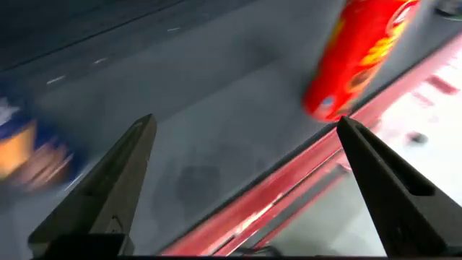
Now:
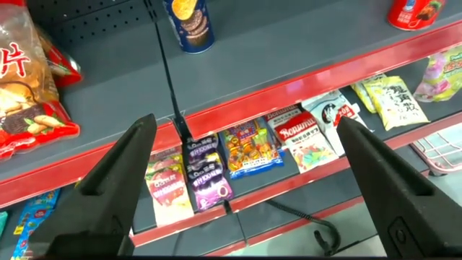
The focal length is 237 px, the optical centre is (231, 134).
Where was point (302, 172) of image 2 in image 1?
[236, 236]
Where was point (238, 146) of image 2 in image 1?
hidden
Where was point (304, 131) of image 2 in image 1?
hidden
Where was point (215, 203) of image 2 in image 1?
out of view
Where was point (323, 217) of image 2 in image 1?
[264, 244]
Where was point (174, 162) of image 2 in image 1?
out of view
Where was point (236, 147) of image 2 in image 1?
hidden
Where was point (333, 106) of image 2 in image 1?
hidden
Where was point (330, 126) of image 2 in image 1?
hidden
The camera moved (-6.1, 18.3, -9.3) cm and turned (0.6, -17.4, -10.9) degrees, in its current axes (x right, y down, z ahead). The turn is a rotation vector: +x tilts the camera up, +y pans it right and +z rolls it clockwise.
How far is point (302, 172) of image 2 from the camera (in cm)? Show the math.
Match in image 1: (236, 236)
Lens distortion: small
Without the rotation = (236, 236) rotated by (-0.6, 17.4, 10.9) degrees = (289, 249)
Shift in y = 249 − 172 = 77 px
Pixels from centre = 249 − 134 = 115 px
Depth = (focal length × move down − pixels from centre × move ahead) ÷ shift = (237 × 18.3 − 115 × (-9.3)) ÷ 77 = (4337.1 − (-1069.5)) ÷ 77 = 5406.6 ÷ 77 = 70.2 cm
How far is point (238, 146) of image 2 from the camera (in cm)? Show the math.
Match in image 1: hidden, so can't triangulate
Estimated depth ≈ 73.5 cm
